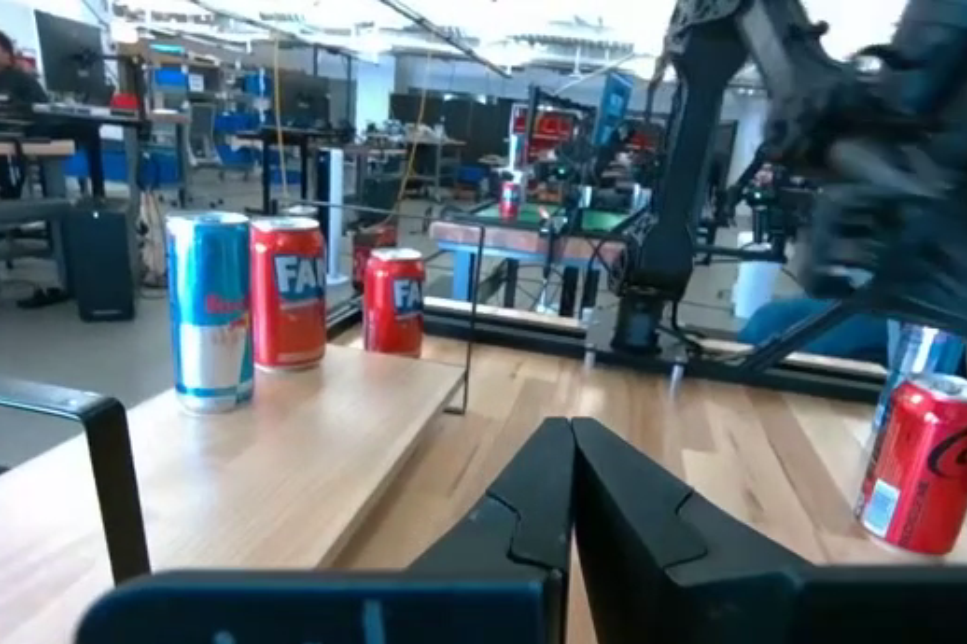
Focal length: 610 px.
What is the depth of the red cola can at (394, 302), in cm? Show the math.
Real size ≈ 6.1 cm
Opposite edges: (364, 301), (420, 303)
Size in pixels = √((420 - 364)² + (303 - 301)²) = 56 px
Depth = focal length × real size / size in pixels = 610 × 6.1 / 56 = 66.4 cm
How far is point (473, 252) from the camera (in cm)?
193.3
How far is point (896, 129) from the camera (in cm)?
35.0
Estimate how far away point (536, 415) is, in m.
0.597
